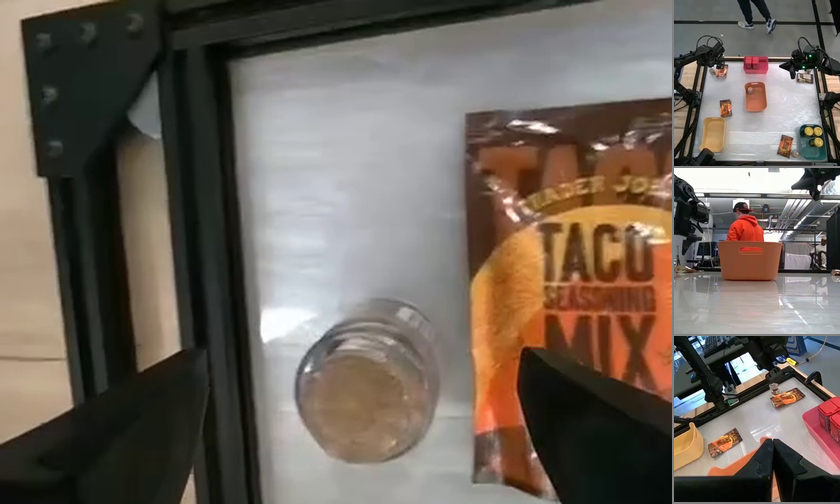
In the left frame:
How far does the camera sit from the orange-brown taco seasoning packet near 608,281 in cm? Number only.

15.8

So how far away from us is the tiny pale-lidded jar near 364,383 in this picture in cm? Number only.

13.5

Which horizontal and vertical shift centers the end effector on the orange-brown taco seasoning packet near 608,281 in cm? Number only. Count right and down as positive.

(8.0, -0.2)

